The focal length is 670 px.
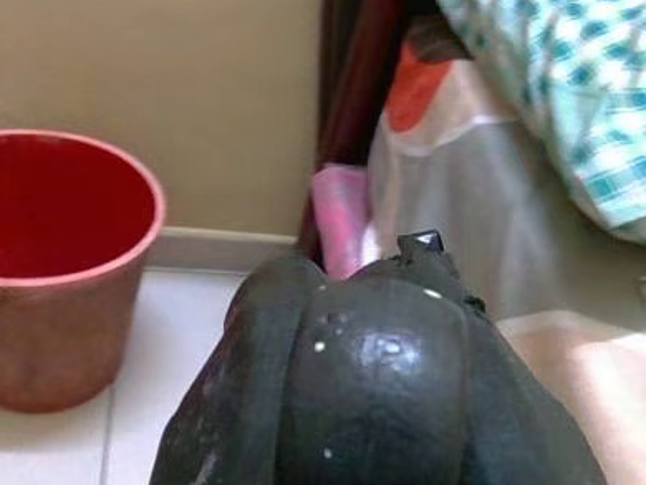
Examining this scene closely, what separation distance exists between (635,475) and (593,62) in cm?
26.1

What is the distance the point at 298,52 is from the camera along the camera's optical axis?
2.886 feet

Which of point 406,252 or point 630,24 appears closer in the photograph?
point 406,252

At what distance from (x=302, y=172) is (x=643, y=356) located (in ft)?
2.201

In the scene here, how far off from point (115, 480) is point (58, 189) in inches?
15.29

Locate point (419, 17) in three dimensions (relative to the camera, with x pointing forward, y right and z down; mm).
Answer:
(703, 100, -235)

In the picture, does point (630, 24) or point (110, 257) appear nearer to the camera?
point (630, 24)

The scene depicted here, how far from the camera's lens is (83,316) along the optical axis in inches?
30.70

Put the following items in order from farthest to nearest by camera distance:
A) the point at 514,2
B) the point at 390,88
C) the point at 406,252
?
the point at 390,88
the point at 514,2
the point at 406,252

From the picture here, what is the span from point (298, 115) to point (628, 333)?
24.29 inches

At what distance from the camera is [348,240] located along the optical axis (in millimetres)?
759

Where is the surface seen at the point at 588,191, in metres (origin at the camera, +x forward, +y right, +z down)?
(0.390, 0.152, -0.029)

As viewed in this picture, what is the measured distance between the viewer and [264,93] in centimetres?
91.5

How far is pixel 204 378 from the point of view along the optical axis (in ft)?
0.241

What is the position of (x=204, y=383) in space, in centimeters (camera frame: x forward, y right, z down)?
(7.2, -1.3, 1.5)

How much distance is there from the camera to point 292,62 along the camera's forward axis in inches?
34.94

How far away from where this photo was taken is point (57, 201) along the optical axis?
907mm

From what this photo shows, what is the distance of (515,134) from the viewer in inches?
20.99

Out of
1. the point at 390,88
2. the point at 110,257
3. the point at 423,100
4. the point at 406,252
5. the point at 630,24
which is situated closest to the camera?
the point at 406,252

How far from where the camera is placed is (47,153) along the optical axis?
0.869 m

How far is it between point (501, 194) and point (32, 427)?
68.2 cm

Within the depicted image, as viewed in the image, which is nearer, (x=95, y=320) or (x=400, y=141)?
(x=400, y=141)

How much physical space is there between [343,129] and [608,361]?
0.498 meters
